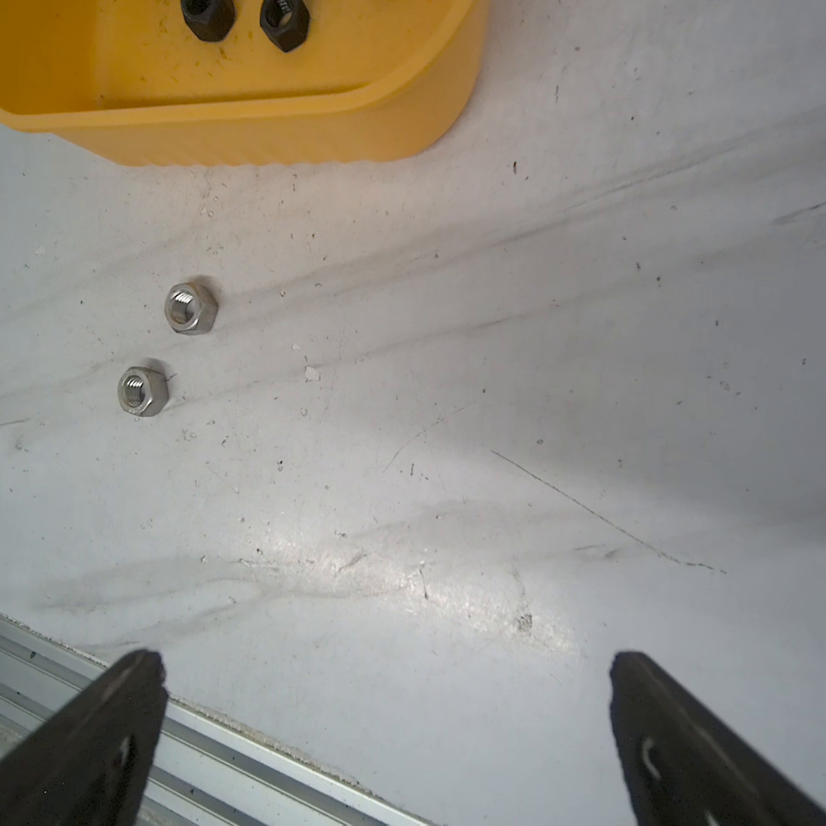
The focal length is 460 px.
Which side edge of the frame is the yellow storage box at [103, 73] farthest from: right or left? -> right
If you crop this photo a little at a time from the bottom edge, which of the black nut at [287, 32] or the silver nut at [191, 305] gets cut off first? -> the silver nut
